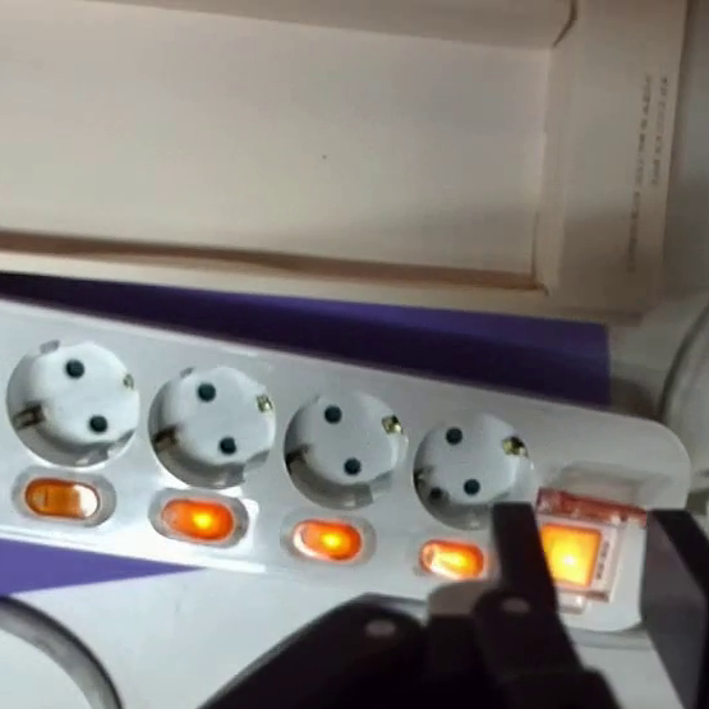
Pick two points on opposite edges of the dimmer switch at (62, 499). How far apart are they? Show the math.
True span ≈ 2.3 cm
Edges: (23, 495), (100, 504)
Span in the image = √((100 - 23)² + (504 - 495)²) = 78 px
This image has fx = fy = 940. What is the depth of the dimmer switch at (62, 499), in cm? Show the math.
Distance from the camera = focal length × true span / span in the image = 940 × 2.3 / 78 = 27.7 cm
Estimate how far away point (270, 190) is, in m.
0.314
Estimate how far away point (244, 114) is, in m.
0.308
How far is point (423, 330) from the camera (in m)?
0.333
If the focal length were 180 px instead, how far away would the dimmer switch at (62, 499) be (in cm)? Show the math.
Distance from the camera = focal length × true span / span in the image = 180 × 2.3 / 78 = 5.3 cm
